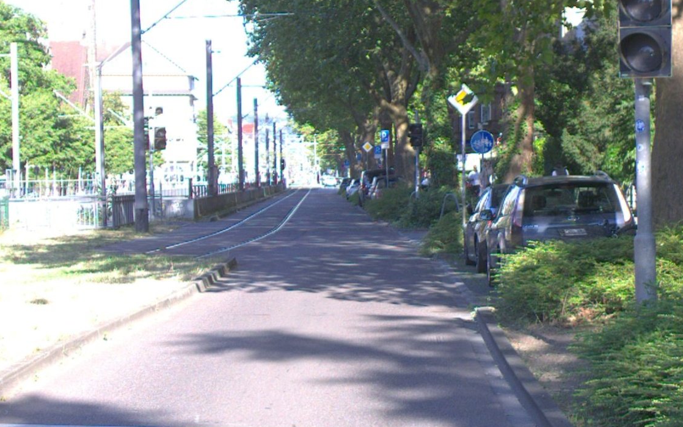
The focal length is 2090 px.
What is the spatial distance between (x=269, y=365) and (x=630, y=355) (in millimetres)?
4066

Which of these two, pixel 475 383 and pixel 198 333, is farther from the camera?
pixel 198 333

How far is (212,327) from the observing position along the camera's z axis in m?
19.3

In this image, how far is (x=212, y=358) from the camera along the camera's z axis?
54.1 ft

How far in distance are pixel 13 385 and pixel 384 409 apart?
97.9 inches

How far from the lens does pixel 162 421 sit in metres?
12.6

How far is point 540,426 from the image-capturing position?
1279 cm

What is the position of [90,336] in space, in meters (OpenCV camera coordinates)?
(-2.08, 1.01, 17.37)

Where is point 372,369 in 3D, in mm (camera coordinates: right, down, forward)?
(234, 1172, 15827)

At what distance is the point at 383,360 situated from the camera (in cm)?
1663

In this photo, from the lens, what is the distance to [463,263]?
107 feet

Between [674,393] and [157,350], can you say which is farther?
[157,350]

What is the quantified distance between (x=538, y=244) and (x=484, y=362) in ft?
19.4

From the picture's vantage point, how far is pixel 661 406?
12.3 m

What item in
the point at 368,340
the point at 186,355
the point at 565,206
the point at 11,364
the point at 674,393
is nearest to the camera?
the point at 674,393

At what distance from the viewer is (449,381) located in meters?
15.3

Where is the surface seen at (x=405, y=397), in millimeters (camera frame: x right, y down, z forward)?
(432, 1222, 14010)

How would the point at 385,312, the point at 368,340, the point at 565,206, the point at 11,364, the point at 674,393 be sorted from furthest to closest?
the point at 565,206 > the point at 385,312 > the point at 368,340 > the point at 11,364 > the point at 674,393

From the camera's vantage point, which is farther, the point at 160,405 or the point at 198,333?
the point at 198,333

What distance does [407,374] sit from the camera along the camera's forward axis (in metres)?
15.6

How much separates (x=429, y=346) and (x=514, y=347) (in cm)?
73

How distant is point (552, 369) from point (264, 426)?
3.47 metres

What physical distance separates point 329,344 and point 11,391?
4.40m
